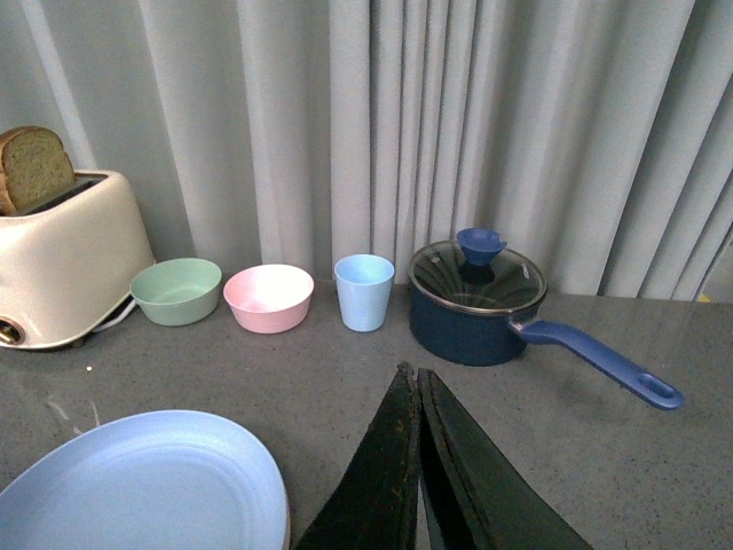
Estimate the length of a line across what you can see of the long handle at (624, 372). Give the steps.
True size ≈ 16.3 cm
Endpoints: (527, 323), (682, 401)
Apparent size = √((682 − 527)² + (401 − 323)²) = 174 px
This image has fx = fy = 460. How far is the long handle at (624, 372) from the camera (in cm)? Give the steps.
Distance = focal length × true size ÷ apparent size = 460 × 16.3 ÷ 174 = 43.1 cm
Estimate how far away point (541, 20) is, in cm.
51.0
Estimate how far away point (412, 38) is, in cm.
50.8
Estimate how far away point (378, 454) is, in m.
0.072
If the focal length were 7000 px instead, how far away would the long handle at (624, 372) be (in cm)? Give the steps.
Distance = focal length × true size ÷ apparent size = 7000 × 16.3 ÷ 174 = 655.7 cm
